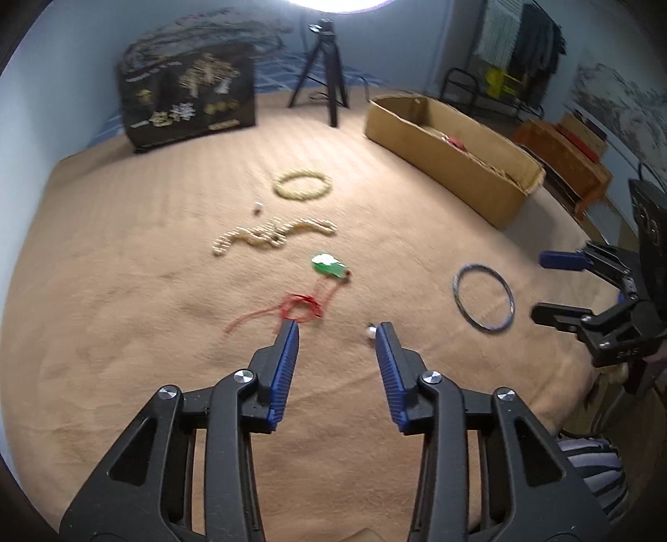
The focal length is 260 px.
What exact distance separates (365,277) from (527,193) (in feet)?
0.680

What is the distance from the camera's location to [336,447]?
13.0cm

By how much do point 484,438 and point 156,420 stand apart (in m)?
0.097

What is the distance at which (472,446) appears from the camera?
0.430 ft

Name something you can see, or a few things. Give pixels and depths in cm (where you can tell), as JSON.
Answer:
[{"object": "pearl", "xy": [369, 332], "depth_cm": 17.8}, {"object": "red cord", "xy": [298, 309]}]

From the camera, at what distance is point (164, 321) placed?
163mm

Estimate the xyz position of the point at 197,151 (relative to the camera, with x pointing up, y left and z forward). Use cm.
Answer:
(16.4, 20.0, 31.1)

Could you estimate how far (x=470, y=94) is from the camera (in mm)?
1832

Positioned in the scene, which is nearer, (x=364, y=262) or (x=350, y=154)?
(x=364, y=262)

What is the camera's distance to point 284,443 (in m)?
0.129

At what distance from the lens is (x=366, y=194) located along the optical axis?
273 mm

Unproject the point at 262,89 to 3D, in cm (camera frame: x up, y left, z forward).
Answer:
(46.6, 19.3, 55.5)

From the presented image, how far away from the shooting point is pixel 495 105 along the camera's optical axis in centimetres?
194.7

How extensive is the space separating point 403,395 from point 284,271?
0.152m

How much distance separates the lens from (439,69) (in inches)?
63.58

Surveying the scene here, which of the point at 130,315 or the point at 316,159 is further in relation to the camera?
the point at 316,159

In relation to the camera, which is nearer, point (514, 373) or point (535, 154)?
point (514, 373)

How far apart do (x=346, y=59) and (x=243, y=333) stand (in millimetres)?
1888
